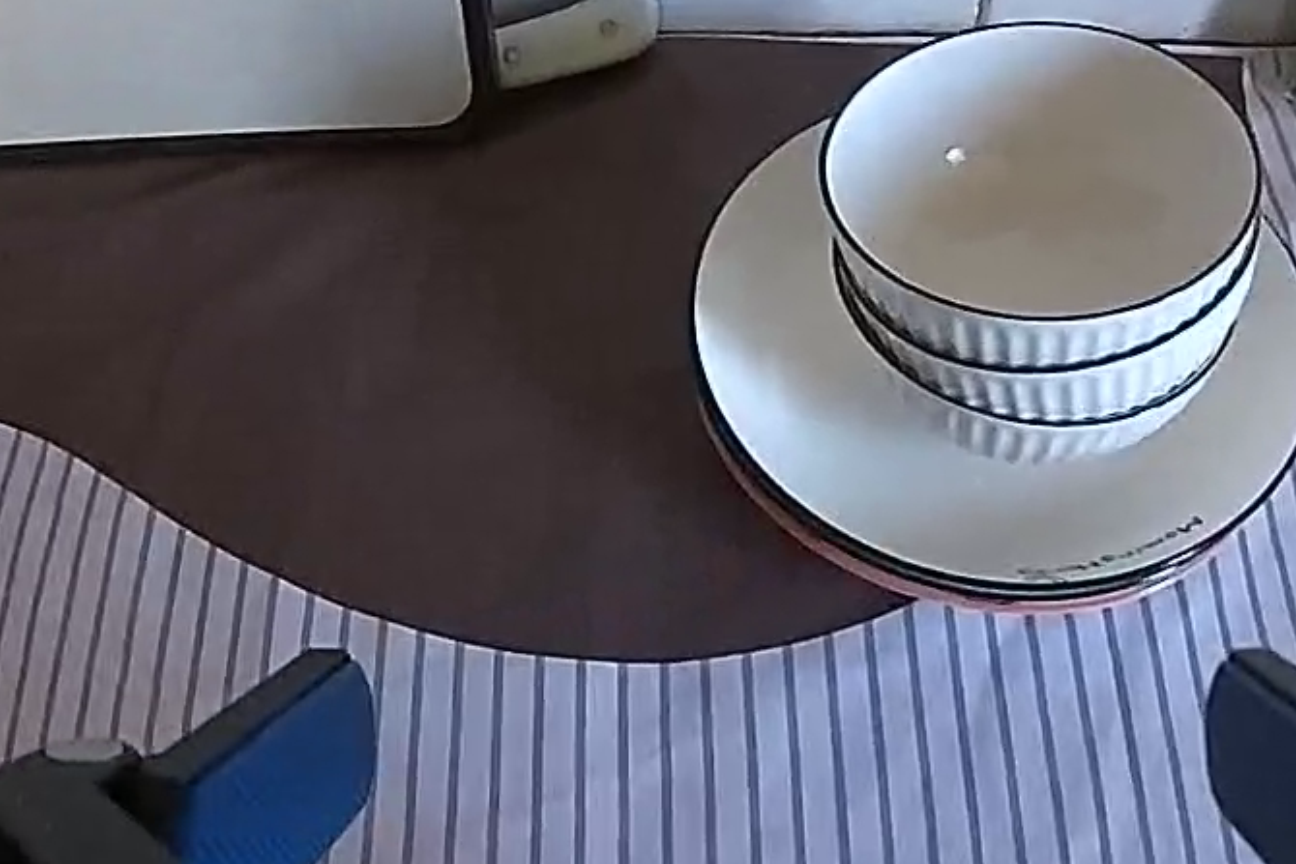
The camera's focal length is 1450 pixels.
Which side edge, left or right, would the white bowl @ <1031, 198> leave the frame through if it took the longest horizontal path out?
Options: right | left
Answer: left
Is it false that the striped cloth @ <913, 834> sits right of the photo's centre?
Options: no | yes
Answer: no
